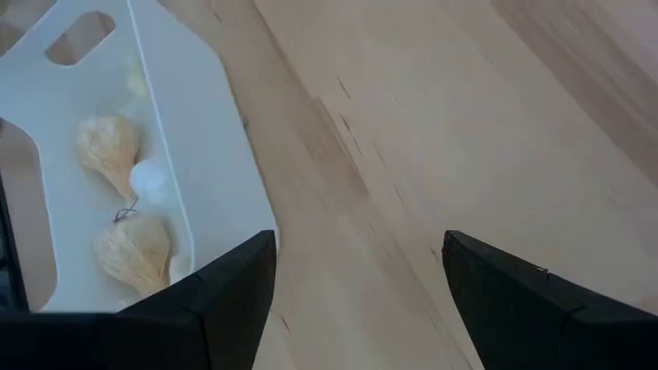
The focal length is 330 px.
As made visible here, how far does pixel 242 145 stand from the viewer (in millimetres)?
220

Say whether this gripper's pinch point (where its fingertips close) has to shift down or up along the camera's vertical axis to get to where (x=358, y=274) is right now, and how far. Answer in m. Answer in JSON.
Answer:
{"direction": "down", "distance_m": 0.032}

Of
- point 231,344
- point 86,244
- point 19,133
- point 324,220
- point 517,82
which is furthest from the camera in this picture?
point 19,133

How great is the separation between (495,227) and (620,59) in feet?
0.32

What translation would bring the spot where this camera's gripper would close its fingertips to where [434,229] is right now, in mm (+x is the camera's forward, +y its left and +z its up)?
(69, -44, -4)

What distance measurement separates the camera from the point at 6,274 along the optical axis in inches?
12.57

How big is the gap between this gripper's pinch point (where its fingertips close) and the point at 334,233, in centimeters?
9.1

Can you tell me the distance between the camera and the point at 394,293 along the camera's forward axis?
182mm

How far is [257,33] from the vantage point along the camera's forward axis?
9.42 inches

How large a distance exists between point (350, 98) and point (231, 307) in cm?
16.0

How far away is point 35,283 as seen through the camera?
0.31 metres

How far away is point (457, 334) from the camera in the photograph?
168 millimetres

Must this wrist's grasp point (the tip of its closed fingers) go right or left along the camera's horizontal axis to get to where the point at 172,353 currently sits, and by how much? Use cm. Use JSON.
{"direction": "left", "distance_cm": 3.5}

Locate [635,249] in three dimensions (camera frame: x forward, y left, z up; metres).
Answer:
(0.144, -0.132, -0.027)

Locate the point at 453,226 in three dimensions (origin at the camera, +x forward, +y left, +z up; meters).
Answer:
(0.174, -0.063, -0.021)

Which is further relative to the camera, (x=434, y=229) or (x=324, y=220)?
(x=324, y=220)

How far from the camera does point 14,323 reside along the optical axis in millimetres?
35

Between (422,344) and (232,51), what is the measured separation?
9.08 inches

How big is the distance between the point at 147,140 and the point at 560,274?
0.28 metres

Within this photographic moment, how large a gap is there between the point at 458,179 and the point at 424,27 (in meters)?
0.09

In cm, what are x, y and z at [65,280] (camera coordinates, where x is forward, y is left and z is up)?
(20.6, 16.6, -5.8)

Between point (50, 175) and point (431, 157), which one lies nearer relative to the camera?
point (431, 157)

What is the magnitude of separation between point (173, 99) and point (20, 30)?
360mm

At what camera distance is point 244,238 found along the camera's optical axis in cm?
17.4

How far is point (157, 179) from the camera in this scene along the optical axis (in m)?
0.18

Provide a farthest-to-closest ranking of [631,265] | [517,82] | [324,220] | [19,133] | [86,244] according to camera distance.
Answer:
1. [19,133]
2. [86,244]
3. [324,220]
4. [517,82]
5. [631,265]
